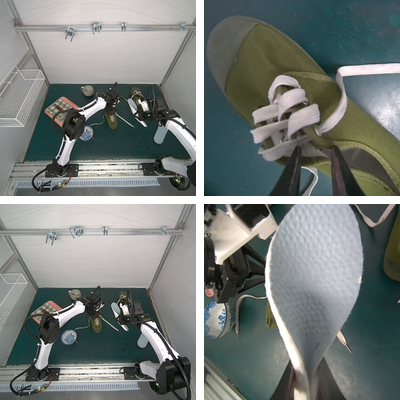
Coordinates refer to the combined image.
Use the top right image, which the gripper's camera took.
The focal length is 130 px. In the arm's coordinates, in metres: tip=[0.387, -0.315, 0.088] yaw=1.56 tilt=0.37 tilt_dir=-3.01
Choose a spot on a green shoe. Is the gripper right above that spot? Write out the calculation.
Green shoe: at (273, 63)
Spot straight below the gripper: (318, 118)
Gap right in the picture: about -0.049 m
Gap up in the picture: about 0.067 m
Picture right, in the arm's axes = (cos(yaw), sin(yaw)) = (cos(1.56), sin(1.56)) = (0.011, 1.000)
Picture up, in the arm's axes = (-sin(yaw), cos(yaw)) = (-1.000, 0.011)
Move = gap right * picture right + gap up * picture up = -0.049 * (0.011, 1.000) + 0.067 * (-1.000, 0.011) = (-0.068, -0.048) m
Target = tip + move = (0.387, -0.315) + (-0.068, -0.048) = (0.319, -0.363) m
Length of the move = sqrt((-0.068)^2 + (-0.048)^2) = 0.083 m
Lined up (within 0.02 m)? 0.083 >= 0.02, so no
